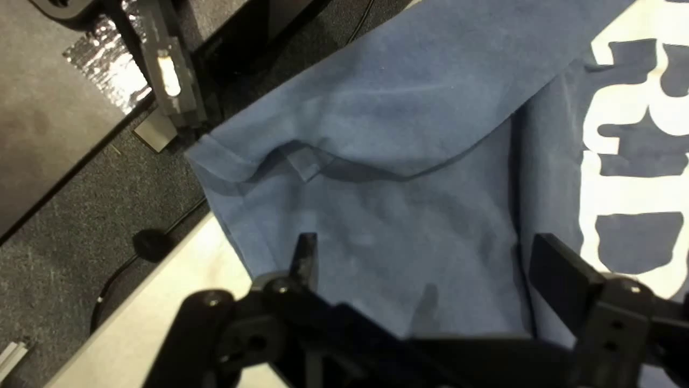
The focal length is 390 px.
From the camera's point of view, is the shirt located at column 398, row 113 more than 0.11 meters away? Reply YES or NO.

YES

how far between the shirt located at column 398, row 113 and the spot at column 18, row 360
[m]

1.150

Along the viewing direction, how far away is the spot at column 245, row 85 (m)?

0.915

